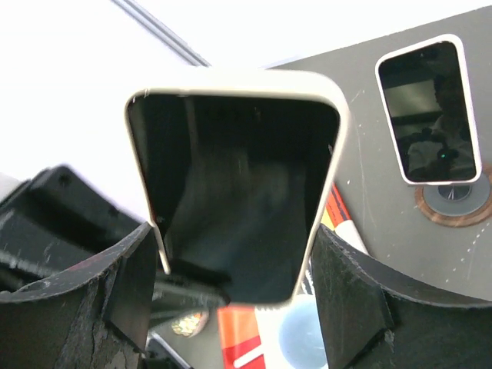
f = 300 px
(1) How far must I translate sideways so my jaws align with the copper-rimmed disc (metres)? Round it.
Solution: 0.28 right
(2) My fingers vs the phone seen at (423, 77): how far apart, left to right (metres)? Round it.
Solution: 0.17 right
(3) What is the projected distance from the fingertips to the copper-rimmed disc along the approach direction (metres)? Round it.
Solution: 0.12
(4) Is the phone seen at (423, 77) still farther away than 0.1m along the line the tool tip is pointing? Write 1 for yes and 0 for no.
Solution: 1
